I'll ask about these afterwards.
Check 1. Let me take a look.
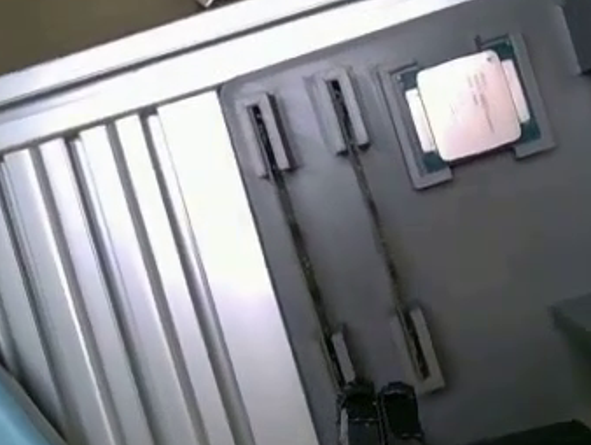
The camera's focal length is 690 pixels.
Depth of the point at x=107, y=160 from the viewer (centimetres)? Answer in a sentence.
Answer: In camera coordinates, the point at x=107, y=160 has a depth of 33 cm.
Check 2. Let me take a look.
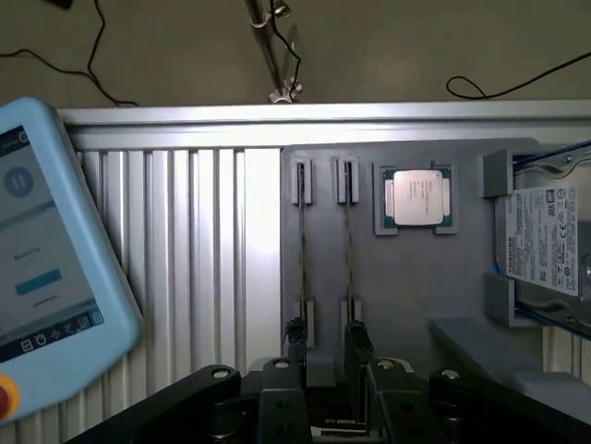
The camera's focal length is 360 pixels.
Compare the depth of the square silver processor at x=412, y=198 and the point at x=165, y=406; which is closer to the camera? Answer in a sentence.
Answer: Out of the square silver processor at x=412, y=198 and the point at x=165, y=406, closest to the camera is the point at x=165, y=406.
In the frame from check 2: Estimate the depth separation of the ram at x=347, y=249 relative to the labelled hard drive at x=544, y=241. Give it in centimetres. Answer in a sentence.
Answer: With the labelled hard drive at x=544, y=241 set to zero depth, the ram at x=347, y=249 sits at 7 cm.
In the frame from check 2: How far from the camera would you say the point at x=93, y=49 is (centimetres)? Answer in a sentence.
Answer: The depth of the point at x=93, y=49 is 120 cm.
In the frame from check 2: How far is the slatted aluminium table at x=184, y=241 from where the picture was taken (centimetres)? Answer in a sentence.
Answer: The distance between the lens and the slatted aluminium table at x=184, y=241 is 31 cm.
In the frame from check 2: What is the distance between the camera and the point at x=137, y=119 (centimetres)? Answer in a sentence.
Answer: The range from the camera to the point at x=137, y=119 is 31 cm.
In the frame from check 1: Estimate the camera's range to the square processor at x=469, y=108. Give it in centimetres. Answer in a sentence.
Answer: Measured from the camera, the square processor at x=469, y=108 is 29 cm away.
